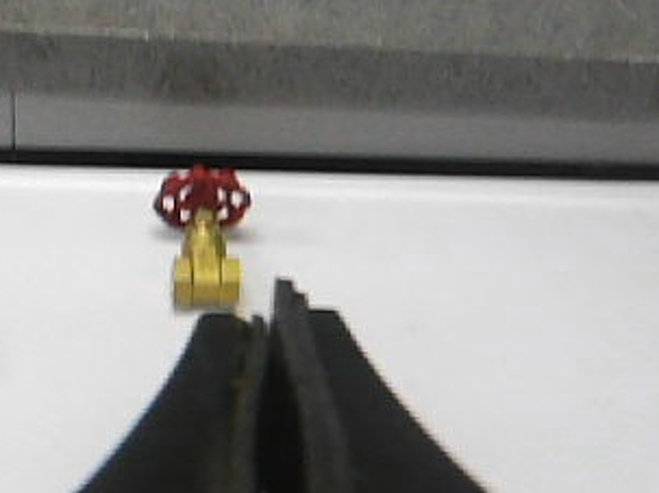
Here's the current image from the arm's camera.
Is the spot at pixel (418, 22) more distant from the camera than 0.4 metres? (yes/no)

yes

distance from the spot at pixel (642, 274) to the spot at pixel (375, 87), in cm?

18.0 centimetres

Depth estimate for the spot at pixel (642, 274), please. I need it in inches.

23.9 inches

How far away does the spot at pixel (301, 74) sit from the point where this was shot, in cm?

58.5 centimetres

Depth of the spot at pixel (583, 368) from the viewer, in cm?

54.5 centimetres

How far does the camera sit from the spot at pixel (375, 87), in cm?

59.6 centimetres

